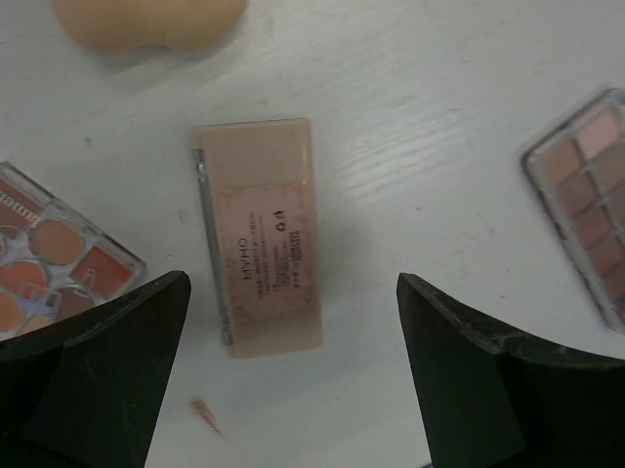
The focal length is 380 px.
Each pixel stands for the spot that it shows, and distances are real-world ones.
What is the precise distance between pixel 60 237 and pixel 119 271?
0.03 meters

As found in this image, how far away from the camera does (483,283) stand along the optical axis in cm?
19.5

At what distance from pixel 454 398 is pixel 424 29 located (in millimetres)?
133

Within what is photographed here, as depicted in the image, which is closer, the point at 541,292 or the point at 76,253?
the point at 76,253

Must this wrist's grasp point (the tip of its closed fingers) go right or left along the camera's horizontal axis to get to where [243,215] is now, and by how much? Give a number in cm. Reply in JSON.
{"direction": "left", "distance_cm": 1.9}

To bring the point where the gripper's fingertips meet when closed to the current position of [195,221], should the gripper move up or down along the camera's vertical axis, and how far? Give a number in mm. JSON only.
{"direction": "up", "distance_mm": 23}

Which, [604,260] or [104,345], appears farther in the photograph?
[604,260]

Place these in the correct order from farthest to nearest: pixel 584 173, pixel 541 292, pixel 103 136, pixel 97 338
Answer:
pixel 541 292, pixel 584 173, pixel 103 136, pixel 97 338

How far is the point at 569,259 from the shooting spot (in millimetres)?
197

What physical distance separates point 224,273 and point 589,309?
7.90 inches

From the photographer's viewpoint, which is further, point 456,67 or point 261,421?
point 261,421

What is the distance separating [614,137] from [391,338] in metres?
0.14

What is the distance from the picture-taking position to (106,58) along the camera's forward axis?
0.445 feet

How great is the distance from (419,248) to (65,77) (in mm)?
160

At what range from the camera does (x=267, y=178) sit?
0.15 m

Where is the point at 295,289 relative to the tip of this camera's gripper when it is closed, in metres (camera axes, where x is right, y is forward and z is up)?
(0.001, 0.021, -0.006)

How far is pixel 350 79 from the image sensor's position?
151 millimetres

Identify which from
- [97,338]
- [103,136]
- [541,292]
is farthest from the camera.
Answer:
[541,292]

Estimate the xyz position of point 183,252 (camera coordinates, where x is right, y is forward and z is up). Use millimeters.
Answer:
(-53, 165, -6)

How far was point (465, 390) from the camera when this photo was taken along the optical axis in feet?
0.28

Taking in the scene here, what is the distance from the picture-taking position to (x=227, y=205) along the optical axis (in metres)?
0.15

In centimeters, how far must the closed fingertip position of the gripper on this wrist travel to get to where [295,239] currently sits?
2.0

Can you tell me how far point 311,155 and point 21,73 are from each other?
0.11 meters

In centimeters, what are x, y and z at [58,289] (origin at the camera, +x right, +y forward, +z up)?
(-10.4, 15.9, -2.2)

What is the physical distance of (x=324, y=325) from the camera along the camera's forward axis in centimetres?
18.9

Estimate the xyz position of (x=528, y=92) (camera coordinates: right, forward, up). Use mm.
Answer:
(96, 163, 63)

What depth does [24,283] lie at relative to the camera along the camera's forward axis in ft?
0.51
